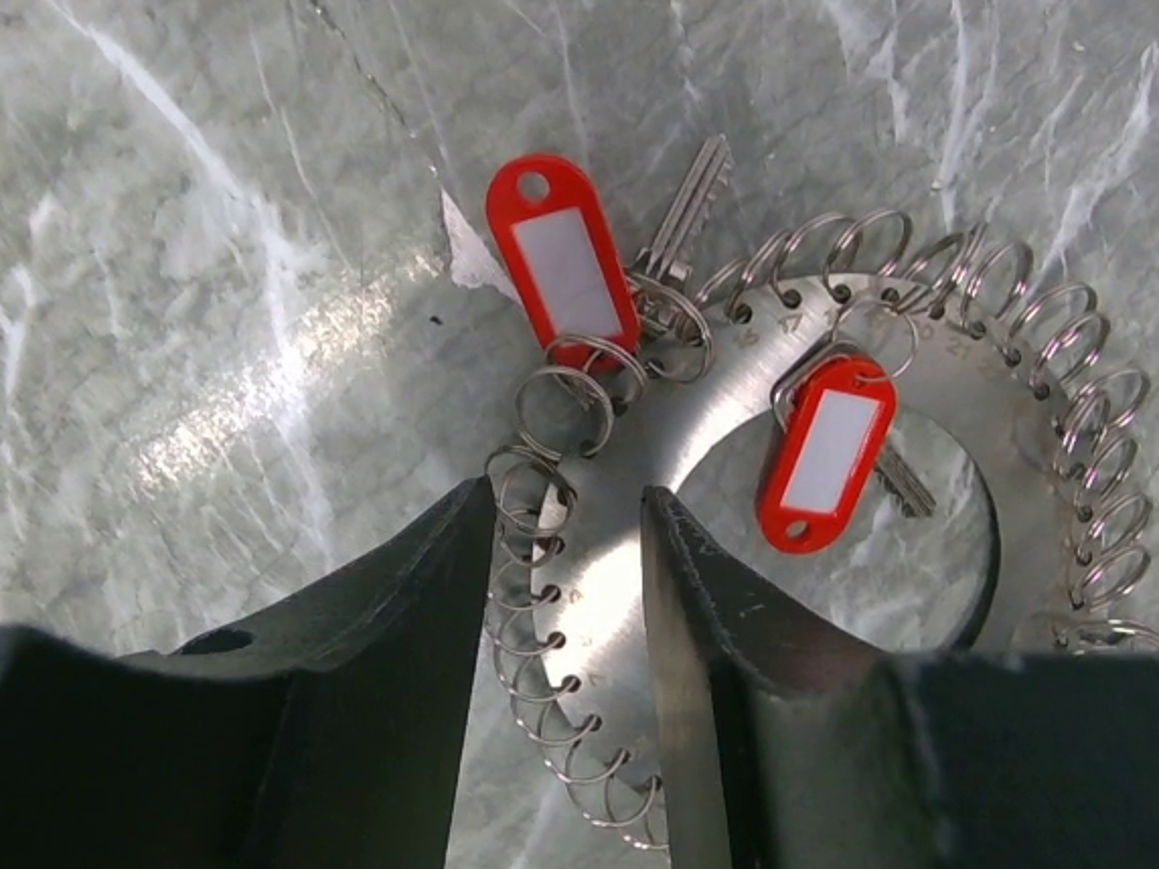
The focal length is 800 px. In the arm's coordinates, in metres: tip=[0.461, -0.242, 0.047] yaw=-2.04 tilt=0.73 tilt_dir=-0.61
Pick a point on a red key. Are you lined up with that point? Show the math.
Red key: pixel (811, 491)
Where the gripper would land, going straight down: (554, 466)
Offset right in the image ≈ 0.058 m
Offset up in the image ≈ -0.006 m
Image right, in the arm's axes = (cos(yaw), sin(yaw)) = (cos(-2.04), sin(-2.04)) = (-0.452, -0.892)
Image up, in the arm's axes = (-sin(yaw), cos(yaw)) = (0.892, -0.452)
Move = offset right × image right + offset up × image up = 0.058 × (-0.452, -0.892) + (-0.006) × (0.892, -0.452) = (-0.032, -0.049) m
New position = tip + move = (0.461, -0.242) + (-0.032, -0.049) = (0.429, -0.291) m
Length of the move = √((-0.032)² + (-0.049)²) = 0.059 m
Lined up (within 0.02 m)? 0.059 ≥ 0.02, so no
